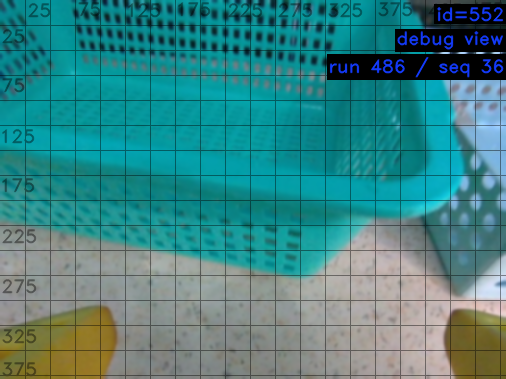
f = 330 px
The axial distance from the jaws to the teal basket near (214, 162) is 0.03 metres.
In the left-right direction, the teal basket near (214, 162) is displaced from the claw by 0.02 metres left.
